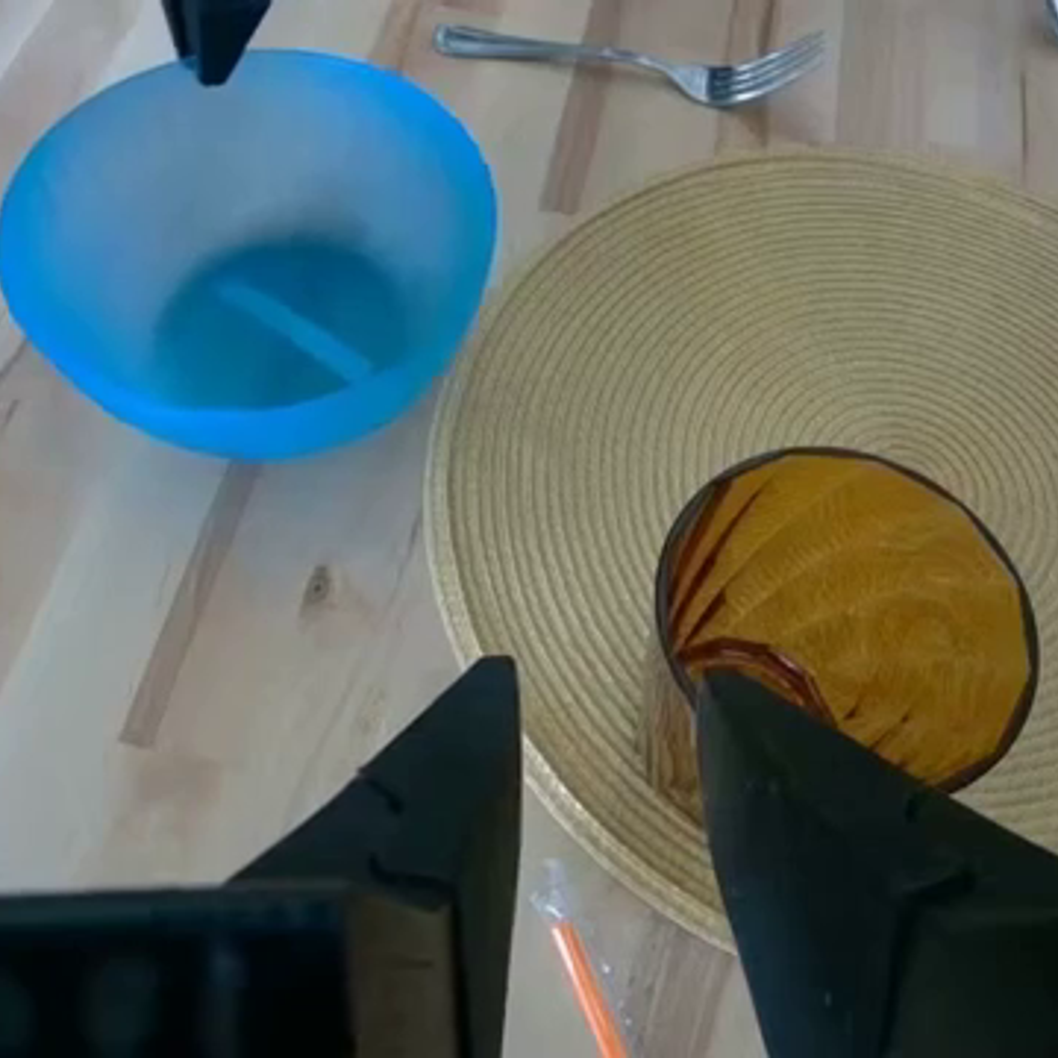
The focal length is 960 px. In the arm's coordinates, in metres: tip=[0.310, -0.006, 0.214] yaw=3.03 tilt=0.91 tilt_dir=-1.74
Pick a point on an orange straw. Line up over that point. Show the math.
Orange straw: pixel (568, 941)
Going straight down, the gripper lands at: (510, 979)
Gap right in the picture ~ 0.020 m
Gap up in the picture ~ 0.012 m
Picture right, in the arm's axes = (cos(yaw), sin(yaw)) = (cos(3.03), sin(3.03)) = (-0.994, 0.111)
Picture up, in the arm's axes = (-sin(yaw), cos(yaw)) = (-0.111, -0.994)
Move = gap right * picture right + gap up * picture up = 0.020 * (-0.994, 0.111) + 0.012 * (-0.111, -0.994) = (-0.021, -0.010) m
Goal = tip + move = (0.310, -0.006) + (-0.021, -0.010) = (0.289, -0.016) m
Distance to move = sqrt((-0.021)**2 + (-0.010)**2) = 0.023 m
Lined up before moving (within 0.02 m)? 0.023 >= 0.02, so no
